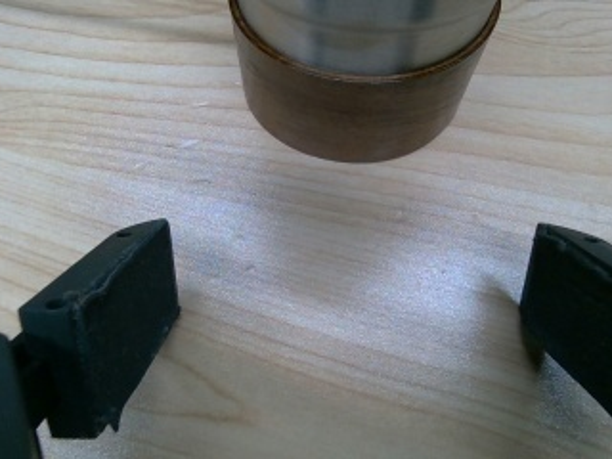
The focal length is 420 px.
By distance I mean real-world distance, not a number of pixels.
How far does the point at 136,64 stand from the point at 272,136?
0.06 m

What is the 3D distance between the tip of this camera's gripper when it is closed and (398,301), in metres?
0.02

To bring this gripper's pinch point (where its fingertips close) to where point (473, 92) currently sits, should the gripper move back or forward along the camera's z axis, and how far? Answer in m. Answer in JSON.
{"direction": "forward", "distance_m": 0.019}

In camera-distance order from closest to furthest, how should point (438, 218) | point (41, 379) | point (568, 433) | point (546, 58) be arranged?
point (41, 379)
point (568, 433)
point (438, 218)
point (546, 58)

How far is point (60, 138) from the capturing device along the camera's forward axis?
12.4 cm

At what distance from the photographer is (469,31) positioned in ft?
0.30

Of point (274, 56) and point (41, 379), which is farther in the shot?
point (274, 56)

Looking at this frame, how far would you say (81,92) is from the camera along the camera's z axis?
132 millimetres

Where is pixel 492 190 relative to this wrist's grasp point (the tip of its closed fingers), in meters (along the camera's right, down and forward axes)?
(0.041, -0.019, 0.002)

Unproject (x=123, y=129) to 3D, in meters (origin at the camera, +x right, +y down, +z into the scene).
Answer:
(-0.055, -0.030, 0.125)

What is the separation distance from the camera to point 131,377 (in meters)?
0.07

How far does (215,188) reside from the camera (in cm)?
11.6

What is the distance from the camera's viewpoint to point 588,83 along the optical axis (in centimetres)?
13.3

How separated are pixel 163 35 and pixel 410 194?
0.332 ft

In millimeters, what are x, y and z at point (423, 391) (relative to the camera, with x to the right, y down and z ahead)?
(26, 36, 91)

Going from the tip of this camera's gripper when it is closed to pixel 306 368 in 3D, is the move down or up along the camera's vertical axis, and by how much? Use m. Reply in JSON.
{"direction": "down", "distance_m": 0.023}

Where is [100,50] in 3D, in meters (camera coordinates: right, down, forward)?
(-0.070, -0.061, 0.141)

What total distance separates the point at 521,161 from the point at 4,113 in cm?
15.6

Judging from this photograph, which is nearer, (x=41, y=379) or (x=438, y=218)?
(x=41, y=379)

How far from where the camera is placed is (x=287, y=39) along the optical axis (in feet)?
0.30

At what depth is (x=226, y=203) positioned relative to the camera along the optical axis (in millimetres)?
113

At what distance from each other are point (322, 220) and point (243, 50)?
4.7 cm

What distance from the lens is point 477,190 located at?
4.51 inches

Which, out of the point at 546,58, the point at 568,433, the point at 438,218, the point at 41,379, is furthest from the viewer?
the point at 546,58

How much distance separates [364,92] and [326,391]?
6.8 cm

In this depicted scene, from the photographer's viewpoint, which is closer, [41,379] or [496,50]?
[41,379]

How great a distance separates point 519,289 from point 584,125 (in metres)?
0.06
